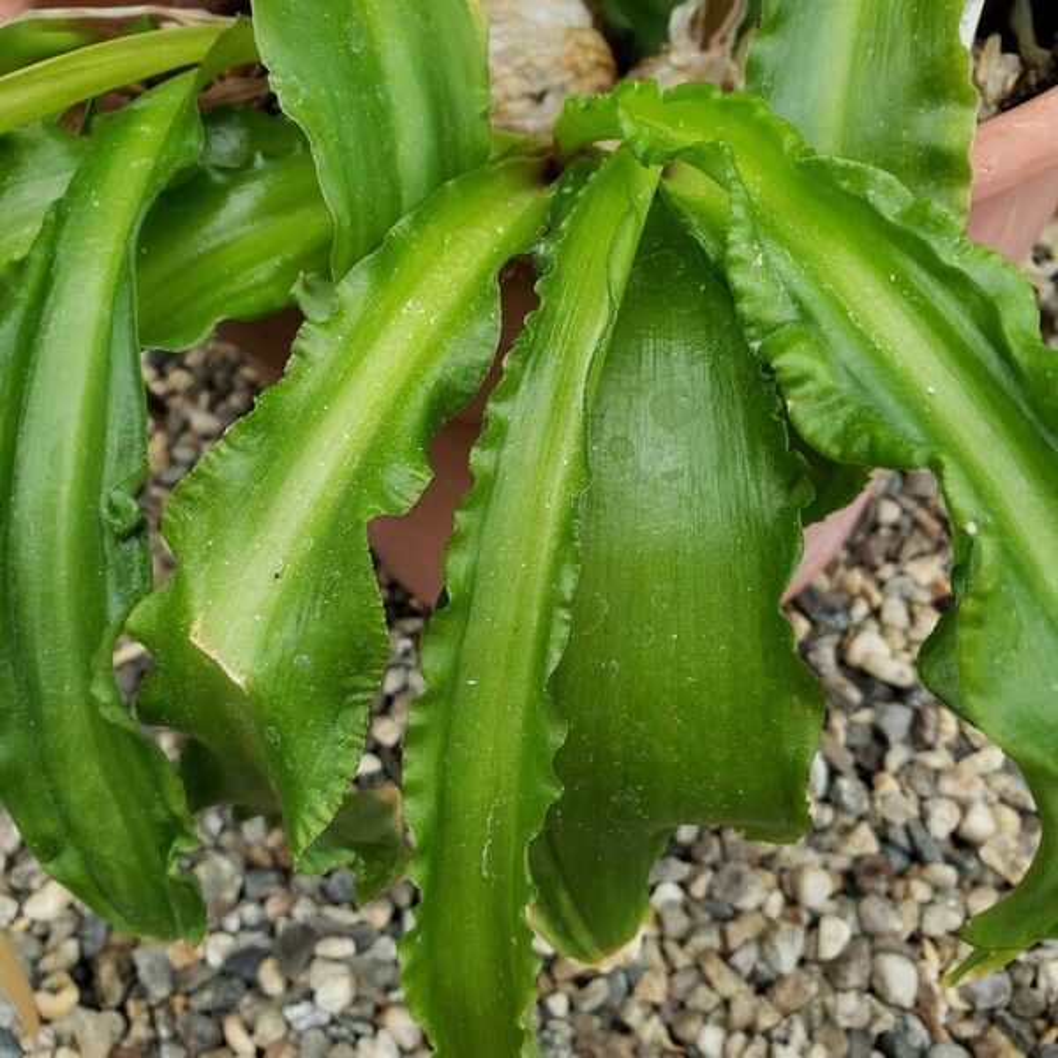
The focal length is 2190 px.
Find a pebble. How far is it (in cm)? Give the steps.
Pixel: (879, 660)
Opposite edges: (850, 640), (914, 683)
Size in the image = √((914 − 850)² + (683 − 640)²) = 77 px
True size ≈ 2.6 cm
Distance from the camera = focal length × true size ÷ size in the image = 2190 × 2.6 ÷ 77 = 73.9 cm
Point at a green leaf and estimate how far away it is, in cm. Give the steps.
Pixel: (674, 610)
Opposite edges: (621, 944), (700, 251)
Size in the image = √((700 − 621)² + (944 − 251)²) = 697 px
True size ≈ 16.3 cm
Distance from the camera = focal length × true size ÷ size in the image = 2190 × 16.3 ÷ 697 = 51.2 cm
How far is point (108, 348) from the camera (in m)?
0.522
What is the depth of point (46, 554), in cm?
51.3
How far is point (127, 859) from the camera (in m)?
0.531
